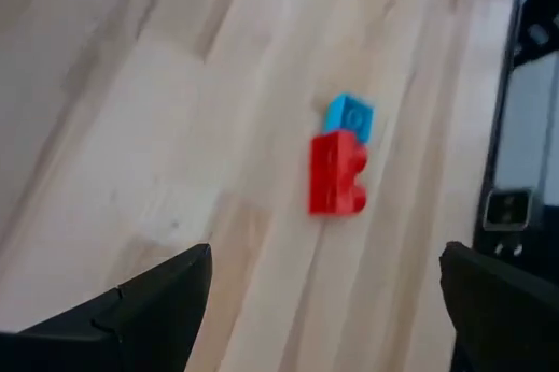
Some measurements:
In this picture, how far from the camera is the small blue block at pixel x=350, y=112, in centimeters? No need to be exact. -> 28
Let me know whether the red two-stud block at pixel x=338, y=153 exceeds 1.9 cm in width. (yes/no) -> yes
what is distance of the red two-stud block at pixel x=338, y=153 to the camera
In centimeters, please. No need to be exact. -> 26
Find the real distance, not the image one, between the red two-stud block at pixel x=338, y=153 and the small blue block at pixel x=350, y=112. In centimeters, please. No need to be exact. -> 4
